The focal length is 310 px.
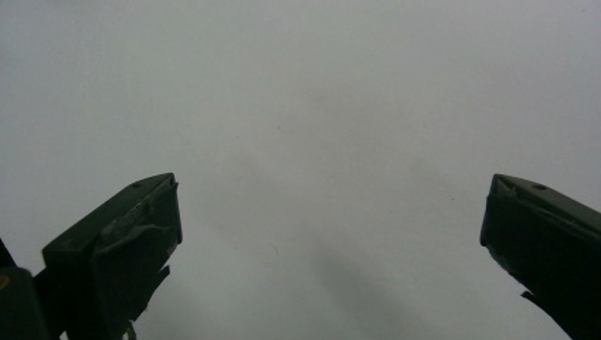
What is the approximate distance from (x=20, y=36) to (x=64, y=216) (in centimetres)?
17.7

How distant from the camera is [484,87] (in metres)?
0.214

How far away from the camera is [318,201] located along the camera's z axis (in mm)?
174

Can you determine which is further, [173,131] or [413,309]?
[173,131]

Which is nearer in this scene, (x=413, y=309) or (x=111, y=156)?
(x=413, y=309)

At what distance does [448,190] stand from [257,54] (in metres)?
0.164

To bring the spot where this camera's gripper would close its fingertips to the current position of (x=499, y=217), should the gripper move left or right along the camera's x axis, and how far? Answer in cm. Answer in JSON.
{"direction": "right", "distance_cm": 4.3}

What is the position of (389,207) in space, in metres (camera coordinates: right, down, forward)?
(0.050, 0.021, 0.172)

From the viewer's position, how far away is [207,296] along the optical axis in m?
0.151

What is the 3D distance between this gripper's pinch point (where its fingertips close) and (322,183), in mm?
67

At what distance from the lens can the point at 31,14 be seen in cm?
25.8

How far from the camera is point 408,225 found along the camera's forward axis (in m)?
0.166

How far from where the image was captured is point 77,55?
0.769 feet

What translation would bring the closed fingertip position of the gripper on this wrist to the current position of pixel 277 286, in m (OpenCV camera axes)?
(-0.020, 0.052, 0.040)

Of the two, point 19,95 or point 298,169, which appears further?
point 19,95

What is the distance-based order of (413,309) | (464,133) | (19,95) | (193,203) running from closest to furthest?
1. (413,309)
2. (193,203)
3. (464,133)
4. (19,95)

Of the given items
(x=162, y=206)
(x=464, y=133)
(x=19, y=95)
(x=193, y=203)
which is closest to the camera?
(x=162, y=206)

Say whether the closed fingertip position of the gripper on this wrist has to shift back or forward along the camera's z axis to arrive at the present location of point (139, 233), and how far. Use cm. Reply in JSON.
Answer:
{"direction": "back", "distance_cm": 4.5}

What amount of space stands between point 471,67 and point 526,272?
0.193 m

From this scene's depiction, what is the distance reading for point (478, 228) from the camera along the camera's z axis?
0.542 ft

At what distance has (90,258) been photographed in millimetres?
55

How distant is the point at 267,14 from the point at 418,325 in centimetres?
24.5

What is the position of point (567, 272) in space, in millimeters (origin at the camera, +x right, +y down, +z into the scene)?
(55, 21, 63)

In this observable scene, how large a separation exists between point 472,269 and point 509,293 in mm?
19

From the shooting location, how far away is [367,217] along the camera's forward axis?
16.9cm

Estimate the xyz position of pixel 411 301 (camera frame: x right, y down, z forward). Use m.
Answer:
(0.054, 0.064, 0.148)

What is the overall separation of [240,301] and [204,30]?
206 mm
